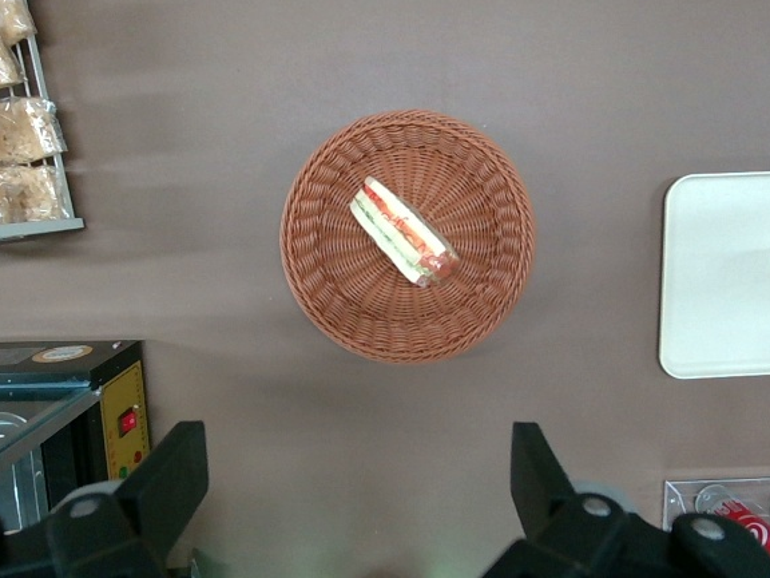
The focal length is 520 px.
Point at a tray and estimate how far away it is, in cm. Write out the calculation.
Position in the image: (718, 282)
Opposite edges: (741, 173), (741, 375)
Apparent size = 375 - 173 = 202 px
Physical size ≈ 25.4 cm
Distance from the camera = focal length * physical size / apparent size = 520 * 25.4 / 202 = 65.4 cm
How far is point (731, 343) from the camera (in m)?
0.648
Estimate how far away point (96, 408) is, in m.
0.541
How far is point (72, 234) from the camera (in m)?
0.614
